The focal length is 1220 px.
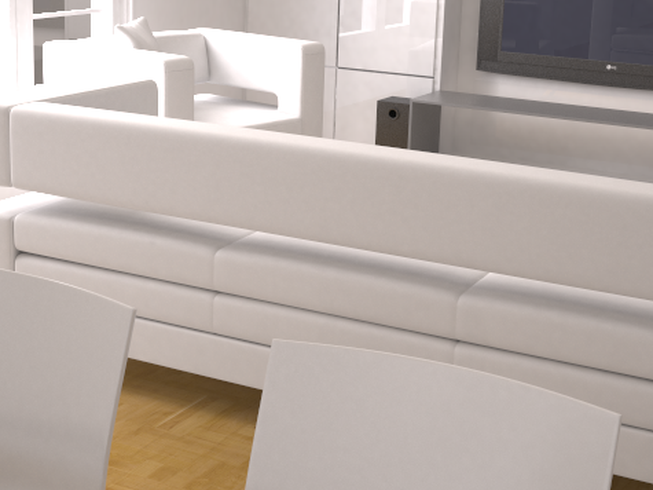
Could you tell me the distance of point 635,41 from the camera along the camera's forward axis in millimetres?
6781

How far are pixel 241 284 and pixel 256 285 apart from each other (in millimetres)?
50

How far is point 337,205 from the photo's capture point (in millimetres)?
3271

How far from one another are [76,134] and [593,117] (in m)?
3.55

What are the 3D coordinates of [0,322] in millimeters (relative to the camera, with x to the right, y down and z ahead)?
(-498, 118, 1884)

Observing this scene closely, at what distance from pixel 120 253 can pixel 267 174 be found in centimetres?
59

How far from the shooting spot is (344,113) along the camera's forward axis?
24.6ft

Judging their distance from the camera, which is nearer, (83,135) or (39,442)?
(39,442)

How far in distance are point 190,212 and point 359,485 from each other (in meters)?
2.00

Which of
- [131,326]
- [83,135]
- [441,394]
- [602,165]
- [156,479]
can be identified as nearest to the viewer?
[441,394]

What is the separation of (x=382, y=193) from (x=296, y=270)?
0.36 m

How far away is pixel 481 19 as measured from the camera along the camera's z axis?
717cm

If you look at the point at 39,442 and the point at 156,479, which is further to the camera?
the point at 156,479

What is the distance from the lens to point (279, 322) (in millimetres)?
3454

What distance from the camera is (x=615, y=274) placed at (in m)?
2.95

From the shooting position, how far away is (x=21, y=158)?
12.3 feet

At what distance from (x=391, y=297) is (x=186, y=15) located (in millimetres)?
4229

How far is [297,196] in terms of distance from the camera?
332cm

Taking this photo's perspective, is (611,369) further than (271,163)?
No

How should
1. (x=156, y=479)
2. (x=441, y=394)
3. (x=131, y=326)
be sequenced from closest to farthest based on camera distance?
(x=441, y=394) → (x=131, y=326) → (x=156, y=479)

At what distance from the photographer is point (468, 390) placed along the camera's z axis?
5.11 ft

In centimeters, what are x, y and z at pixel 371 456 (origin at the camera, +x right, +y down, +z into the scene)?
(6, 27, 160)

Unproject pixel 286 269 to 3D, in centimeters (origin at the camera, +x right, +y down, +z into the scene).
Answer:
(-11, 7, 340)
